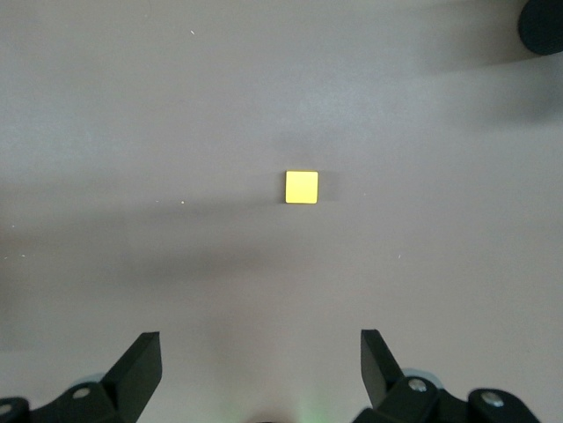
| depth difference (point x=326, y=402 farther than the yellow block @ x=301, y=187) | 0.128 meters |
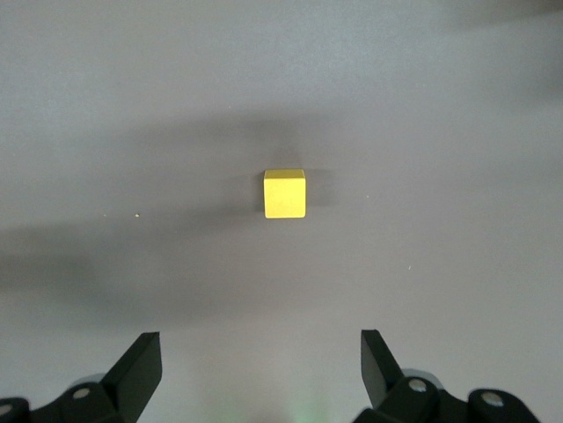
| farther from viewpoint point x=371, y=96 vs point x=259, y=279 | Point x=259, y=279 |
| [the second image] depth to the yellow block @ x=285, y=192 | 0.408 meters |
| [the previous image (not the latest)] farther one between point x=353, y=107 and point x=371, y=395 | Point x=353, y=107 |
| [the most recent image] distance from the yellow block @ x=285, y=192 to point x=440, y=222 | 0.228 meters |
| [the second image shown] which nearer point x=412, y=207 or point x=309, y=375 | Point x=412, y=207 |
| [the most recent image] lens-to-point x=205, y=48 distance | 0.396 meters |
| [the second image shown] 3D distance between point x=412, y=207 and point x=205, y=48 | 0.332 meters |
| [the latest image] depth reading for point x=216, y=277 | 0.504 meters |
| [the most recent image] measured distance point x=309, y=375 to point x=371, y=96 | 0.450 meters |
